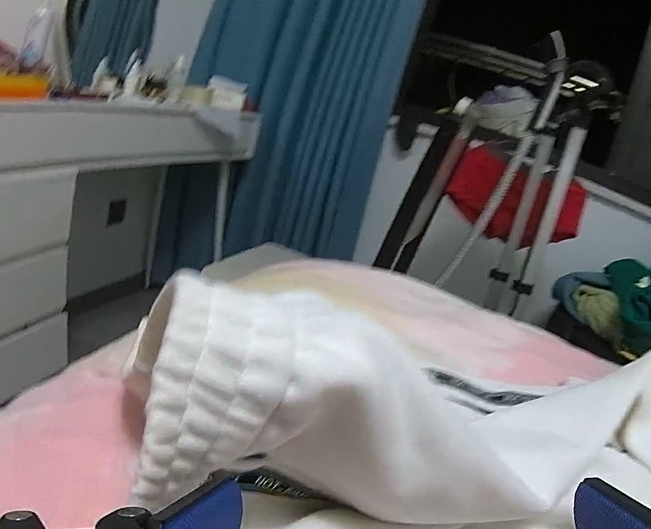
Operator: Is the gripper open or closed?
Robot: The gripper is open.
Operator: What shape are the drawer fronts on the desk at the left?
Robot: Flat rectangles
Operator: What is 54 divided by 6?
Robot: 54 divided by 6 is 9.
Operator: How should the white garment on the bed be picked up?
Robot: Pinch a fabric fold and lift gently
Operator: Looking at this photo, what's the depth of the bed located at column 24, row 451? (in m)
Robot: approx. 0.258 m
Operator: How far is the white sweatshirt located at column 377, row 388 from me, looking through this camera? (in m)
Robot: approx. 0.191 m
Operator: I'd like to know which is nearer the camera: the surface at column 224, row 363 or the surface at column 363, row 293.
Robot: the surface at column 224, row 363
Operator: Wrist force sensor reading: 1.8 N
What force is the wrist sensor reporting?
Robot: 1.8 N
